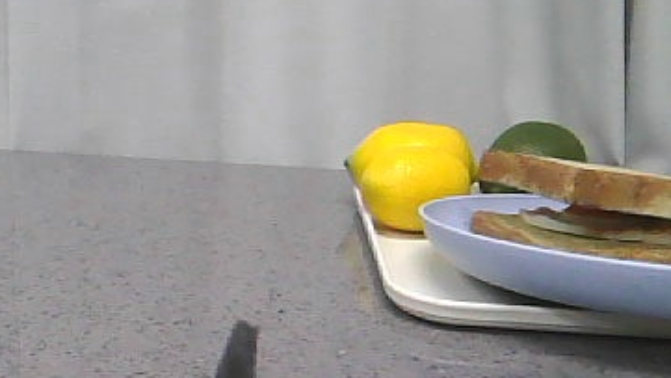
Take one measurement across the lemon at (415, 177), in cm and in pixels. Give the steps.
Real size ≈ 6.4 cm
Edges: (372, 213), (447, 152)
Size in pixels = sqrt((447 - 372)^2 + (213 - 152)^2) = 97 px
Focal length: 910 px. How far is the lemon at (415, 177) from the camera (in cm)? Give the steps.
Depth = focal length * real size / size in pixels = 910 * 6.4 / 97 = 60.0 cm
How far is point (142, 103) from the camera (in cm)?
78.4
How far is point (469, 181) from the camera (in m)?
0.593
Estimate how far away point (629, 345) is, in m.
0.440
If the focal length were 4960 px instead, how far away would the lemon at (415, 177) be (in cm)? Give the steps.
Depth = focal length * real size / size in pixels = 4960 * 6.4 / 97 = 327.3 cm
